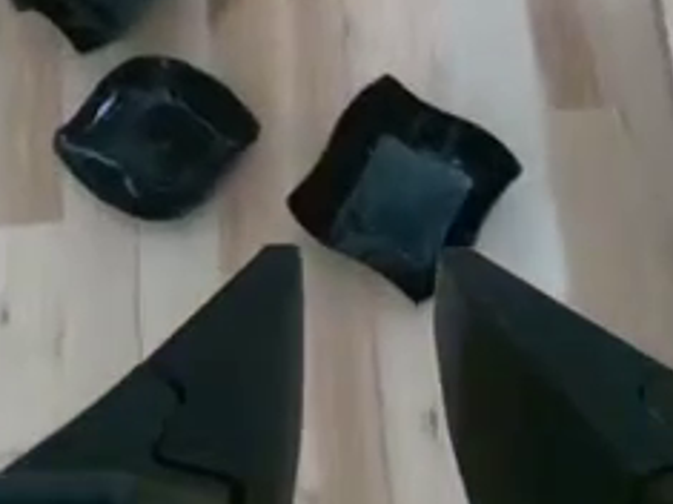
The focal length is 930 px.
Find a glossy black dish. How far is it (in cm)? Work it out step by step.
Location: (390, 201)
Opposite edges: (329, 139), (477, 232)
Span in pixels = sqrt((477 - 329)^2 + (232 - 139)^2) = 175 px
Actual span ≈ 8.5 cm
Distance from the camera = focal length * actual span / span in pixels = 930 * 8.5 / 175 = 45.2 cm
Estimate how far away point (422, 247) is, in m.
0.445
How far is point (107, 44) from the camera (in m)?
0.527
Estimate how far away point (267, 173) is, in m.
0.499
